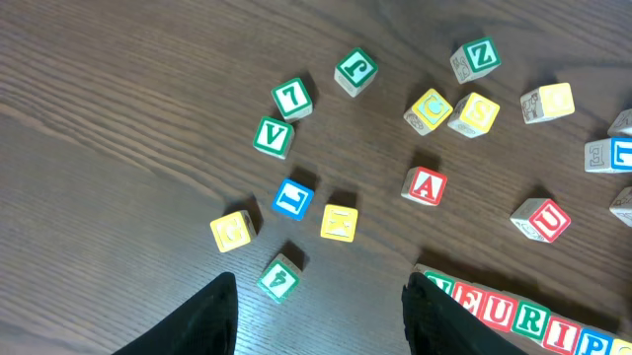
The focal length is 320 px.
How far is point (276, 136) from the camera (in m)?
0.297
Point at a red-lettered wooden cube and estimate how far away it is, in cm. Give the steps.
Position in the image: (425, 182)
Endpoints: (405, 179), (442, 192)
Span in pixels = √((442 − 405)² + (192 − 179)²) = 39 px
Real span ≈ 3.6 cm
Depth = focal length × real span / span in pixels = 320 × 3.6 / 39 = 29.5 cm
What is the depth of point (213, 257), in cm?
32.1
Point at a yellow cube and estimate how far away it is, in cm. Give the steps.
Position in the image: (337, 228)
Endpoints: (323, 220), (355, 226)
Span in pixels = √((355 − 323)² + (226 − 220)²) = 33 px
Real span ≈ 3.0 cm
Depth = focal length × real span / span in pixels = 320 × 3.0 / 33 = 29.1 cm
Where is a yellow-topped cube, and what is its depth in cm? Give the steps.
Position in the image: (429, 112)
Endpoints: (414, 127), (443, 97)
Span in pixels = √((443 − 414)² + (127 − 97)²) = 42 px
Real span ≈ 3.8 cm
Depth = focal length × real span / span in pixels = 320 × 3.8 / 42 = 29.0 cm
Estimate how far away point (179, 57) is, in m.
0.333
